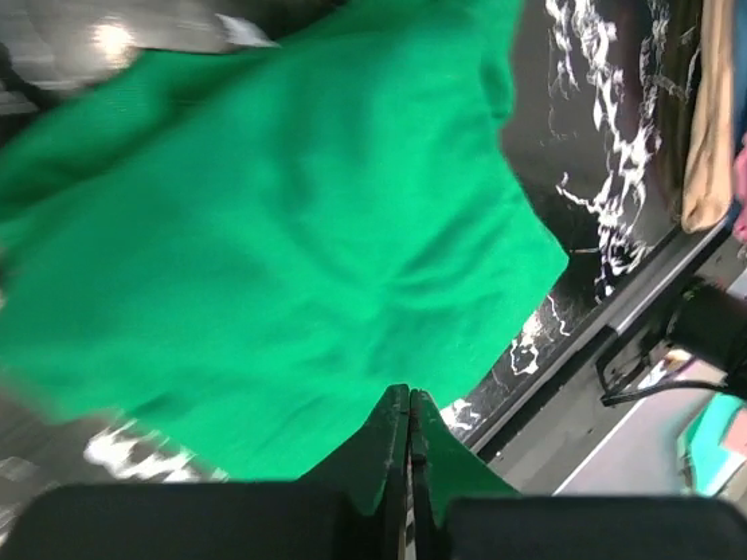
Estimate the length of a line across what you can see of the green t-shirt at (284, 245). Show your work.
True size ≈ 19.3 cm
Edge pixels: (4, 295), (528, 202)
Size in the image = √((528 - 4)² + (295 - 202)²) = 532 px
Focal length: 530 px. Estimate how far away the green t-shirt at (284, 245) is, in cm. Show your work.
Depth = focal length × true size / size in the image = 530 × 19.3 / 532 = 19.2 cm
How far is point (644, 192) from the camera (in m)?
0.365
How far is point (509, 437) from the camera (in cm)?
40.9
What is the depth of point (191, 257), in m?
0.165
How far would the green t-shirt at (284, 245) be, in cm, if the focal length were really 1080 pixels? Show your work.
Depth = focal length × true size / size in the image = 1080 × 19.3 / 532 = 39.2 cm
